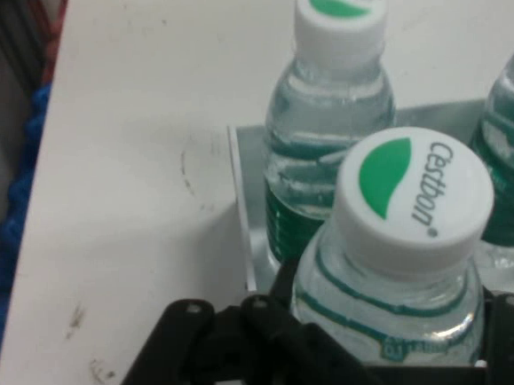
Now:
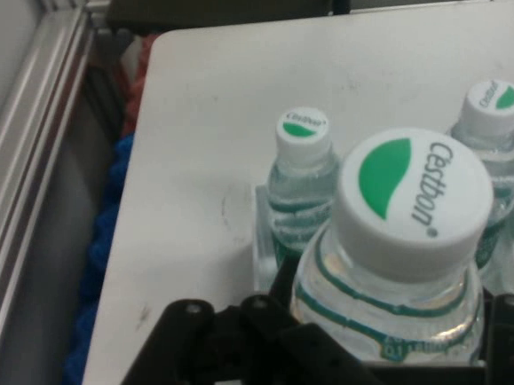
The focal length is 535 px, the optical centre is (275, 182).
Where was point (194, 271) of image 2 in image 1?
[147, 251]
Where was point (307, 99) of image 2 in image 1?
[285, 26]
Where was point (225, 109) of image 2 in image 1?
[178, 38]
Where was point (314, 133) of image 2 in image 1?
[365, 12]
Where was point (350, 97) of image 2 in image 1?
hidden
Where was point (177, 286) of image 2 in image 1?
[122, 274]
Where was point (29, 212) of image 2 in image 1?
out of view
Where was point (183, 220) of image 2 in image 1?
[127, 182]
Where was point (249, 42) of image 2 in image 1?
out of view
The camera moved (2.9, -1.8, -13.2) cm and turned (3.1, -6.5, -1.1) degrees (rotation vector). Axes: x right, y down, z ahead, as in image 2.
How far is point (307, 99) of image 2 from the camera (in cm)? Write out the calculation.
Same point in image 1: (285, 26)
Lens distortion: small
With the camera's turn undone = (285, 26) rotated by (-3.1, 6.5, 1.1) degrees = (348, 57)
Shift in y = 57 - 99 = -42 px
Pixels from centre = 57 - 182 = -125 px
Depth = (focal length · move down - pixels from centre · move ahead) / shift = (535 · (-1.8) - (-125) · (-13.2)) / (-42) = (-963 - 1650) / (-42) = -2613 / (-42) = 62.2 cm
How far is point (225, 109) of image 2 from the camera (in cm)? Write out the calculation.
Same point in image 1: (178, 38)
Lens distortion: small
With the camera's turn undone = (178, 38) rotated by (-3.1, 6.5, 1.1) degrees = (243, 69)
Shift in y = 69 - 109 = -40 px
Pixels from centre = 69 - 182 = -113 px
Depth = (focal length · move down - pixels from centre · move ahead) / shift = (535 · (-1.8) - (-113) · (-13.2)) / (-40) = (-963 - 1491.6) / (-40) = -2454.6 / (-40) = 61.4 cm
